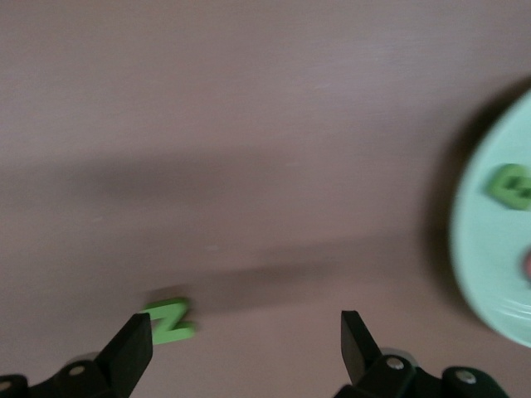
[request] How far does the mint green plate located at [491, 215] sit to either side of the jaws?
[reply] 16.4 cm right to line up with the mint green plate located at [491, 215].
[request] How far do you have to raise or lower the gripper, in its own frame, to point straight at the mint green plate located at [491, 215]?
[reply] For the arm to point straight at the mint green plate located at [491, 215], its up/down shift in gripper coordinates is 4.3 cm up.
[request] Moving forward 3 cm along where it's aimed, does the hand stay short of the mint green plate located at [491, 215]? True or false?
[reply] True
